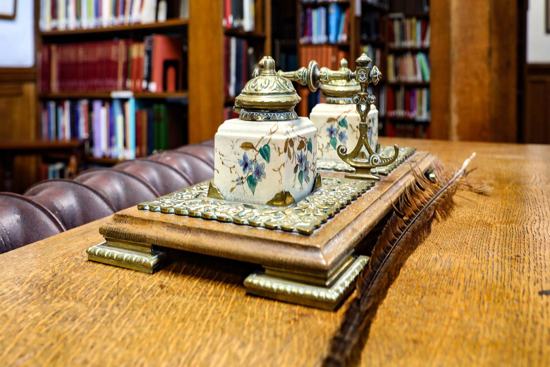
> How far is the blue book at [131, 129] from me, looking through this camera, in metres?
3.241 metres
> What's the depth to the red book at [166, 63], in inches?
123.1 inches
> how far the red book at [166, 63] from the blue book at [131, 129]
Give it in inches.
12.5 inches
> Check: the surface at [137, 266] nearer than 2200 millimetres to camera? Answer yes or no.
yes
